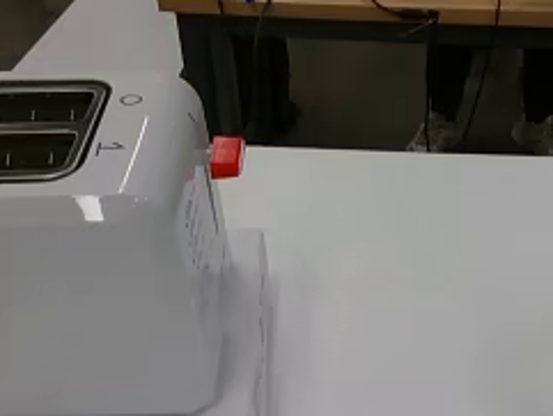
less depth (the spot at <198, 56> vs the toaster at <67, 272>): toaster at <67, 272>
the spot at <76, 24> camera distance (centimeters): 177.2
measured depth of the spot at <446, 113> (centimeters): 199.8
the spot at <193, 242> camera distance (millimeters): 428
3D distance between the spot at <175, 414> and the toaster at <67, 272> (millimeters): 139
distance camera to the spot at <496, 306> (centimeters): 60.2
